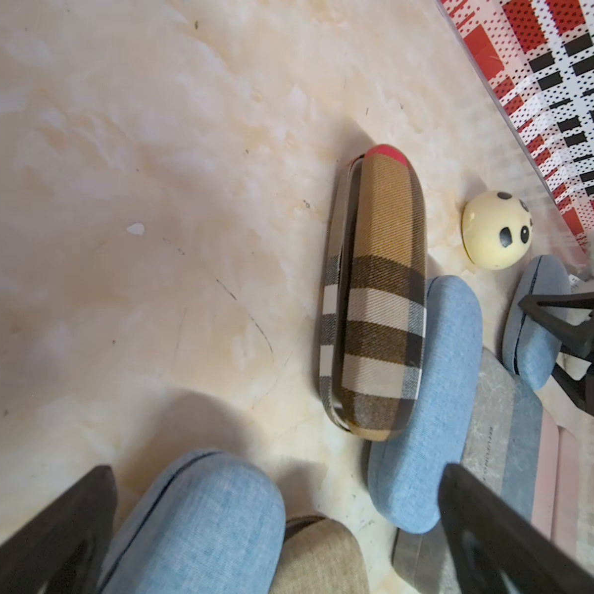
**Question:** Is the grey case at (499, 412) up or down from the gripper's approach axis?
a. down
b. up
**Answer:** a

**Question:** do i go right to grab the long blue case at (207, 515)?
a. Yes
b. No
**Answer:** b

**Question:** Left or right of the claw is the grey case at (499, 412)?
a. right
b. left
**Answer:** a

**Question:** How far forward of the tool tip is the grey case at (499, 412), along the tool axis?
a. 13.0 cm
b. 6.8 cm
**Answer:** a

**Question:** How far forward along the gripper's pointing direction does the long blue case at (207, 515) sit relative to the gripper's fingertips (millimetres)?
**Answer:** 9 mm.

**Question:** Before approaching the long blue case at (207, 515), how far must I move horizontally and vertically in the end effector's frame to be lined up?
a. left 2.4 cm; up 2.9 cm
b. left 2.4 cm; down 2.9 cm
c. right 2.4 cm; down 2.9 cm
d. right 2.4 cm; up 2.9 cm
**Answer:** b

